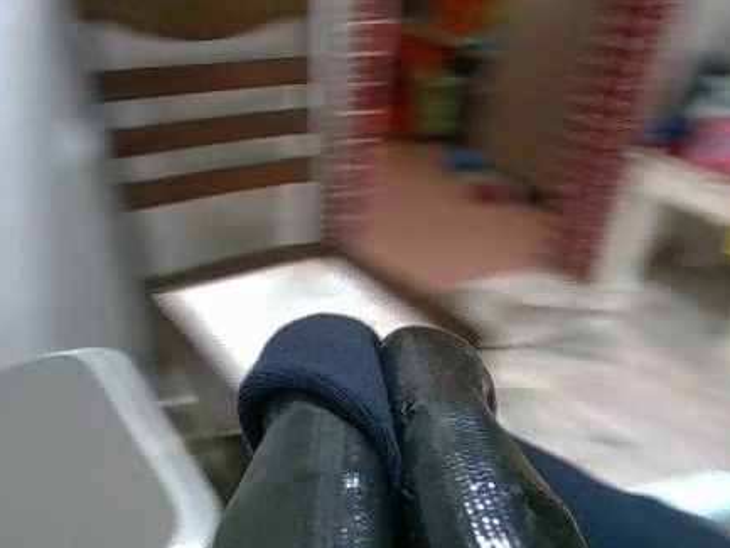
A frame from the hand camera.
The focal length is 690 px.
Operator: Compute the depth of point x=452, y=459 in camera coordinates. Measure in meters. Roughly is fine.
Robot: 0.06 meters
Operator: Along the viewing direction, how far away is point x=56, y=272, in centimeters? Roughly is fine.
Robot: 104 centimeters
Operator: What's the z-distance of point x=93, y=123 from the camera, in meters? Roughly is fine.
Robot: 0.97 meters
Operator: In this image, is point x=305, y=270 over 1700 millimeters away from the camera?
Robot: no
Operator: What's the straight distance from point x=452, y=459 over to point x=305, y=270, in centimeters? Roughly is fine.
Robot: 100 centimeters
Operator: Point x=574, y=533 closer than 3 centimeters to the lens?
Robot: no
